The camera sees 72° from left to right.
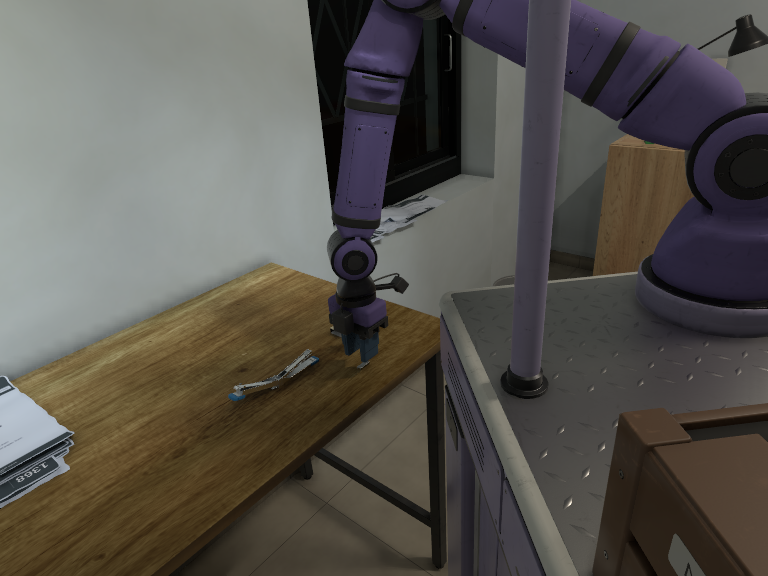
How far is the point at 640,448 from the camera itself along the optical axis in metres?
0.298

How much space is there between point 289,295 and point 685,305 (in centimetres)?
85.2

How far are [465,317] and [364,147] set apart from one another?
0.287 metres

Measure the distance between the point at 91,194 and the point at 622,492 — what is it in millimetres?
1072

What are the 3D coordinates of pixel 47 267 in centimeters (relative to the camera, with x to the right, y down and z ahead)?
(-65.1, -4.0, 101.6)

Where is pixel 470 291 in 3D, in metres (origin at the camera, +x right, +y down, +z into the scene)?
(0.130, 0.005, 0.788)

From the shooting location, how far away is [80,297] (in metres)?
1.078

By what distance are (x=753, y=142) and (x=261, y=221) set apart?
1.095 m

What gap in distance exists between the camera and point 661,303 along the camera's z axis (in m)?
0.677

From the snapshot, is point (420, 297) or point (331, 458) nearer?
point (331, 458)

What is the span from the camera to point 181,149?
1168 mm

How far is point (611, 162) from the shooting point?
220.2cm

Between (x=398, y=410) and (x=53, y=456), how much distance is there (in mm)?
1326

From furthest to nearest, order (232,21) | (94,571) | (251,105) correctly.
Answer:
(251,105) > (232,21) > (94,571)

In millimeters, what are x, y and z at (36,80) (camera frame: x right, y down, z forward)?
(-615, -367, 929)

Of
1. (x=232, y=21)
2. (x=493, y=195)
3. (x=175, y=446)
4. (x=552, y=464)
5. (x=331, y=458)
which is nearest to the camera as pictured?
(x=552, y=464)

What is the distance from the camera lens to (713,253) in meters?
0.620

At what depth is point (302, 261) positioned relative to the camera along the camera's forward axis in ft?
5.052

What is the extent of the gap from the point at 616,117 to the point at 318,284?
81.8 centimetres

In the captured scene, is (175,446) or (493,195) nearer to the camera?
(175,446)

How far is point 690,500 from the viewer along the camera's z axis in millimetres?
264

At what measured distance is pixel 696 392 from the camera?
55.3cm

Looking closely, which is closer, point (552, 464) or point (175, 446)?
point (552, 464)
